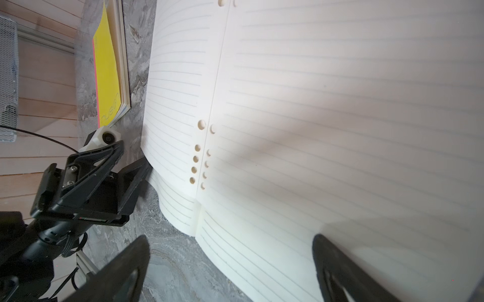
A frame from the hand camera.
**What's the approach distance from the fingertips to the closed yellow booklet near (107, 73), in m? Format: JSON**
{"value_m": 0.304}

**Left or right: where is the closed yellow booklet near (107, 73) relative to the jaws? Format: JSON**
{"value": "left"}

